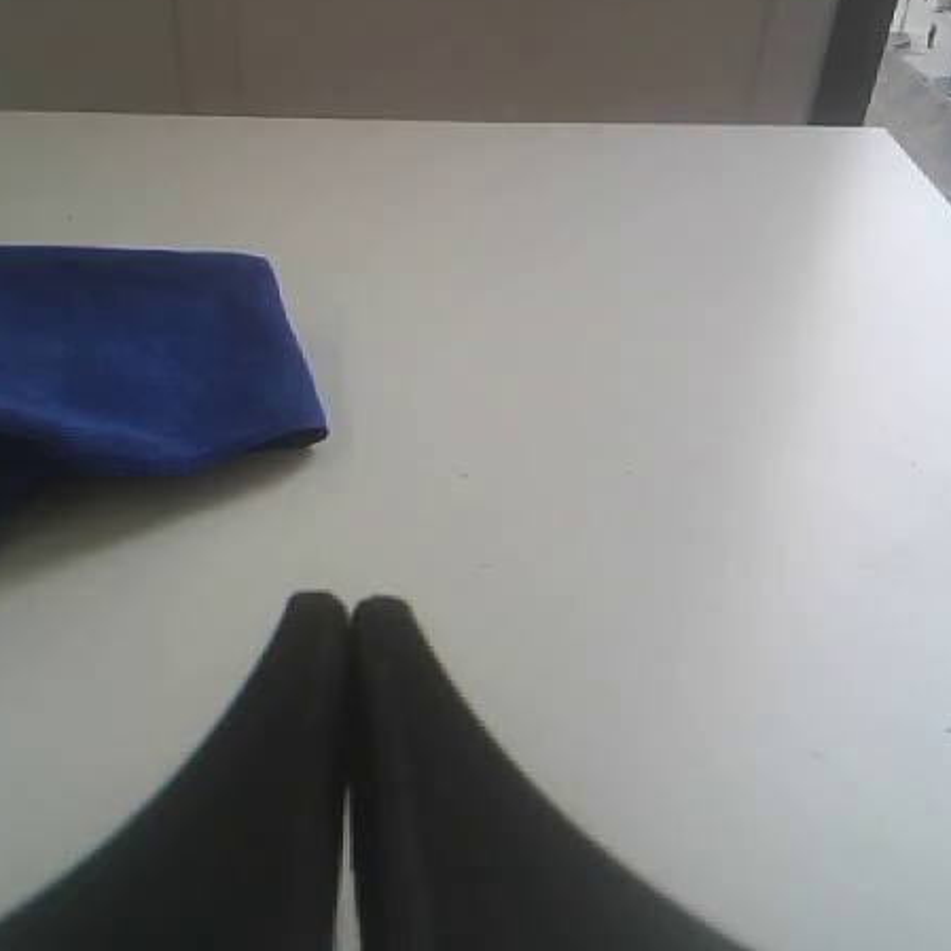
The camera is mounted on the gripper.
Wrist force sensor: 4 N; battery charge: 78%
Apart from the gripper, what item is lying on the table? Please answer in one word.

Cloth

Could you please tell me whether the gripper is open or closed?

Closed, or very nearly so

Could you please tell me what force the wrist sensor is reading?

4 N

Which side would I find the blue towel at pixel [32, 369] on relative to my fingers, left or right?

Left

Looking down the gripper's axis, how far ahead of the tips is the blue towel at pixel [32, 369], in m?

Around 0.257 m

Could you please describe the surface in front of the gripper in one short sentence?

It is a flat, plain white tabletop.

